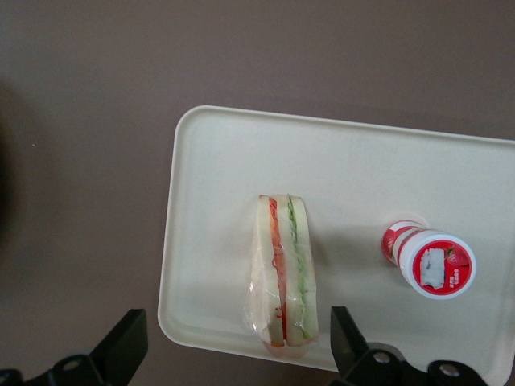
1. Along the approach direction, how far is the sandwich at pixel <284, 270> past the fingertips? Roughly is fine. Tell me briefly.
Approx. 10 cm.
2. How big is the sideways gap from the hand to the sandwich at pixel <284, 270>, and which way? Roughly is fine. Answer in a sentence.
It comes to 3 cm to the right.
